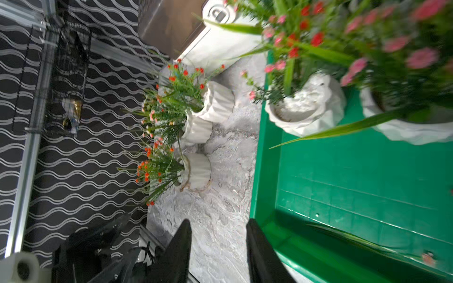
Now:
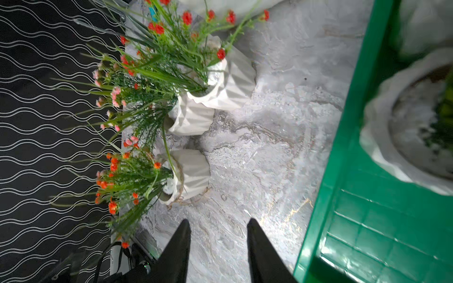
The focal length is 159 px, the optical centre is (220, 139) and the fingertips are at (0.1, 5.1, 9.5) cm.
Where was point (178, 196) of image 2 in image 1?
[187, 181]
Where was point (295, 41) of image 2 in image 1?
[252, 75]
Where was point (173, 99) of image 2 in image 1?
[184, 118]
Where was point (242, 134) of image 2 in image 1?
[229, 136]
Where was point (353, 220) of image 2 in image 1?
[294, 175]
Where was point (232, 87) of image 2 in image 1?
[216, 104]
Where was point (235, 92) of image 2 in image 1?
[218, 108]
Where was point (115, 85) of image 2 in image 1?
[152, 109]
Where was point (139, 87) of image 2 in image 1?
[164, 110]
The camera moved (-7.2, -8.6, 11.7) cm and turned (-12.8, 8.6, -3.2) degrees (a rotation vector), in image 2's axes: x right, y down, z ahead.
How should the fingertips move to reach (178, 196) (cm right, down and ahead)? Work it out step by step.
In image 1: (187, 181)
Lens distortion: small
Corrected for the turn = (187, 181) rotated by (12.8, -8.6, 3.2) degrees = (161, 143)
Disparity in y = 143 - 196 = -53 px
Pixels from centre = 143 - 139 = 4 px
Depth = (focal length · move down - pixels from centre · move ahead) / disparity = (159 · (-8.6) - 4 · 11.7) / (-53) = (-1367.4 - 46.8) / (-53) = -1414.2 / (-53) = 26.7 cm
Right of the camera ≈ -7.1 cm
Down from the camera ≈ 9.1 cm
From the fingertips = (right, down, depth) - fingertips = (-7.1, 9.1, 26.7) - (0.1, 5.1, 9.5) = (-7.2, 4.0, 17.2) cm
Between the fingers? no
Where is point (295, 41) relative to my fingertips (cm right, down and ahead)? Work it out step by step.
In image 1: (252, 75)
Lens distortion: small
Corrected for the turn = (252, 75) rotated by (12.8, -8.6, 3.2) degrees = (235, 32)
Disparity in x = 235 - 295 = -60 px
Pixels from centre = 235 - 220 = 15 px
Depth = (focal length · move right - pixels from centre · move ahead) / disparity = (159 · (-7.2) - 15 · 11.7) / (-60) = (-1144.8 - 175.5) / (-60) = -1320.3 / (-60) = 22.0 cm
Right of the camera ≈ 10.4 cm
Down from the camera ≈ -12.6 cm
From the fingertips = (right, down, depth) - fingertips = (10.4, -12.6, 22.0) - (0.1, 5.1, 9.5) = (10.3, -17.7, 12.5) cm
Between the fingers? no
